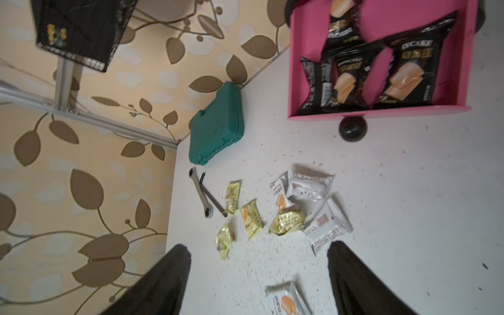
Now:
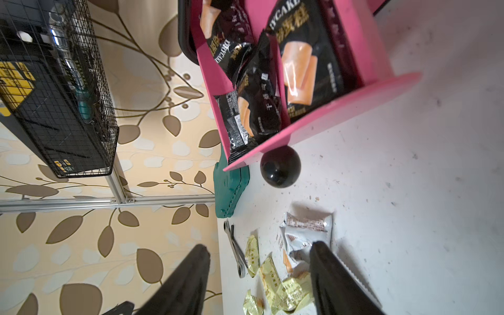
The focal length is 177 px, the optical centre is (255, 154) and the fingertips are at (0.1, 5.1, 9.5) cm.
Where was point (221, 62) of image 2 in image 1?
[333, 39]
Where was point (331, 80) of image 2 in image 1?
[425, 93]
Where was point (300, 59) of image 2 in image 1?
[412, 74]
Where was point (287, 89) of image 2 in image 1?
[390, 85]
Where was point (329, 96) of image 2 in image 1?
[418, 101]
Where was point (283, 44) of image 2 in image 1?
[405, 60]
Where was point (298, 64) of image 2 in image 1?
[409, 76]
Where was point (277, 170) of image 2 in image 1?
[355, 130]
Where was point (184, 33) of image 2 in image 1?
out of view
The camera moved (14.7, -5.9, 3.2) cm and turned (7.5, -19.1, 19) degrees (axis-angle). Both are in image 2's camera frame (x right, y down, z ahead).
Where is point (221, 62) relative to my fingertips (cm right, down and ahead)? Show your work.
Same point in image 1: (333, 39)
Lens distortion: small
With the camera's turn undone = (333, 39) rotated by (-7.5, 19.1, -19) degrees = (359, 22)
Parallax in x = 359 - 221 = 138 px
Pixels from centre = 359 - 255 = 104 px
Depth = (focal length * move right - pixels from centre * move ahead) / parallax = (177 * 14.7 - 104 * 3.2) / 138 = (2601.9 - 332.8) / 138 = 2269.1 / 138 = 16.4 cm
Right of the camera ≈ -3.2 cm
Down from the camera ≈ -8.0 cm
From the fingertips = (right, down, depth) - fingertips = (-3.2, -8.0, 16.4) - (0.1, 5.1, 9.5) = (-3.3, -13.1, 6.9) cm
Would the fingertips close on that exact spot? no
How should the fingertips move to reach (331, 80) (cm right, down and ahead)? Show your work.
Same point in image 1: (425, 93)
Lens distortion: small
With the camera's turn undone = (425, 93) rotated by (-7.5, 19.1, -19) degrees = (527, 10)
Parallax in x = 527 - 331 = 196 px
Pixels from centre = 527 - 255 = 272 px
Depth = (focal length * move right - pixels from centre * move ahead) / parallax = (177 * 14.7 - 272 * 3.2) / 196 = (2601.9 - 870.4) / 196 = 1731.5 / 196 = 8.8 cm
Right of the camera ≈ 3.8 cm
Down from the camera ≈ -3.4 cm
From the fingertips = (right, down, depth) - fingertips = (3.8, -3.4, 8.8) - (0.1, 5.1, 9.5) = (3.7, -8.5, -0.7) cm
Would the fingertips close on that exact spot? no
